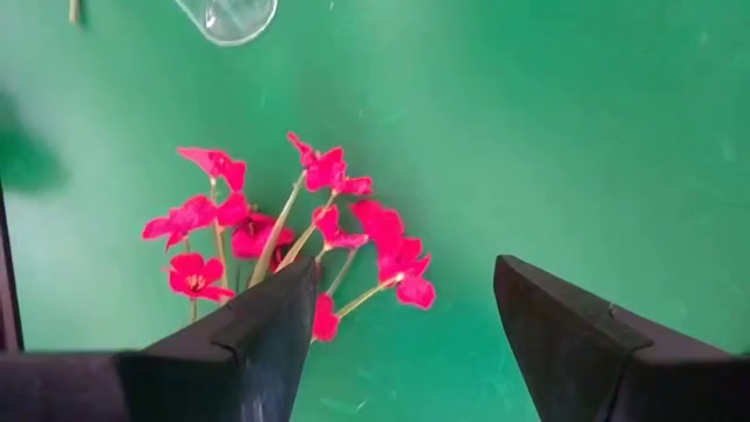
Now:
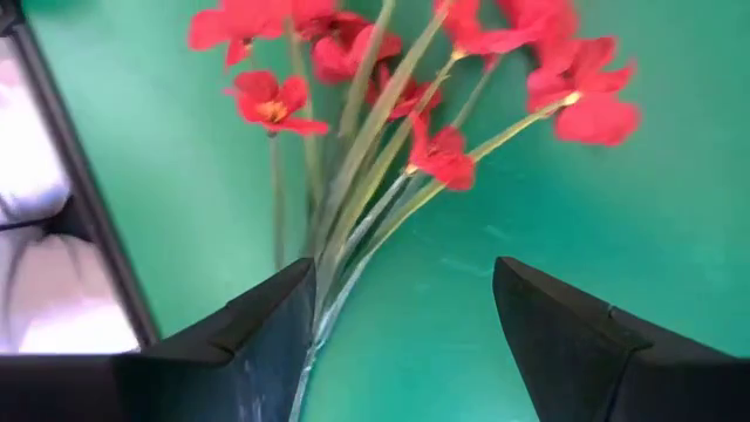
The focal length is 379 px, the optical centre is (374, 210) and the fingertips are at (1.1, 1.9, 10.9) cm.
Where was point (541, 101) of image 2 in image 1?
[383, 277]
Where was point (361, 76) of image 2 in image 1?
[265, 256]
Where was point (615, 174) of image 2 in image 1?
[430, 327]
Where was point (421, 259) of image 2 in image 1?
[308, 399]
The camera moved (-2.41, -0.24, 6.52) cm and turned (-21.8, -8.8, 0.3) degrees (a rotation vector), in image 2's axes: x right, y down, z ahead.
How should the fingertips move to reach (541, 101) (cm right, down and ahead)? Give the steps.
Same point in image 1: (383, 277)
Lens distortion: small
With the camera's turn undone = (383, 277) rotated by (21.8, 8.8, -0.3) degrees = (443, 130)
Disparity in x = 443 - 541 = -98 px
Pixels from centre = 443 - 374 = 69 px
Depth = (focal length × move right - pixels from centre × move ahead) / disparity = (379 × (-2.41) - 69 × 6.52) / (-98) = (-913.39 - 449.88) / (-98) = -1363.27 / (-98) = 13.9 cm
Right of the camera = (x - centre x) × depth / focal length = (541 - 374) × 13.9 / 379 = 6.1 cm
Down from the camera = (y - centre y) × depth / focal length = (101 - 210) × 13.9 / 379 = -4.0 cm
Offset = (right, down, depth) - fingertips = (6.1, -4.0, 13.9) - (1.1, 1.9, 10.9) = (5.0, -5.9, 3.0) cm
Between the fingers? no
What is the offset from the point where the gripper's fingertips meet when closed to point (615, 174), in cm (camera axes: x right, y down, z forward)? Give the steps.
Same point in image 1: (430, 327)
Lens distortion: small
With the camera's turn undone = (430, 327) rotated by (21.8, 8.8, -0.3) degrees = (489, 180)
Disparity in x = 489 - 615 = -126 px
Pixels from centre = 489 - 374 = 115 px
Depth = (focal length × move right - pixels from centre × move ahead) / disparity = (379 × (-2.41) - 115 × 6.52) / (-126) = (-913.39 - 749.8) / (-126) = -1663.19 / (-126) = 13.2 cm
Right of the camera = (x - centre x) × depth / focal length = (615 - 374) × 13.2 / 379 = 8.4 cm
Down from the camera = (y - centre y) × depth / focal length = (174 - 210) × 13.2 / 379 = -1.3 cm
Offset = (right, down, depth) - fingertips = (8.4, -1.3, 13.2) - (1.1, 1.9, 10.9) = (7.3, -3.2, 2.3) cm
Between the fingers? no
